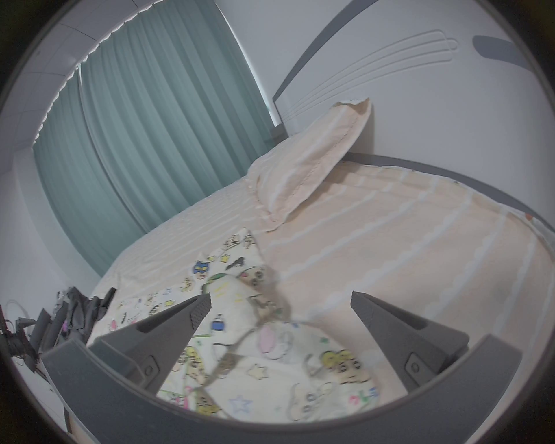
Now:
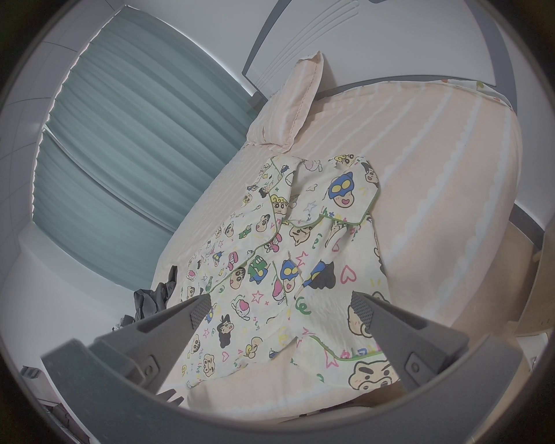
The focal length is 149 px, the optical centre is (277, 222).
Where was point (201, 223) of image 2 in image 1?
[155, 257]
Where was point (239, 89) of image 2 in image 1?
[265, 114]
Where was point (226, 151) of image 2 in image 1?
[229, 173]
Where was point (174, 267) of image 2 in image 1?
[113, 290]
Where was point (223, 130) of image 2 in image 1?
[233, 150]
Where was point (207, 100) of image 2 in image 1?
[229, 113]
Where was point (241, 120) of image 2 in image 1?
[256, 147]
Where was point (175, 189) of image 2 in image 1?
[163, 190]
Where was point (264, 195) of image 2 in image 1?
hidden
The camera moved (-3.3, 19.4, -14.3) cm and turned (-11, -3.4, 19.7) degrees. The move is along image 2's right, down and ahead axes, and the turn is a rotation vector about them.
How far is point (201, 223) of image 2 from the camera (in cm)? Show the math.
Match in image 1: (155, 257)
Lens distortion: too large to triangulate
Depth by eye ~ 71.5 cm
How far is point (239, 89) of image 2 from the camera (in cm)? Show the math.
Match in image 1: (265, 114)
Lens distortion: too large to triangulate
Depth by eye ~ 117.5 cm
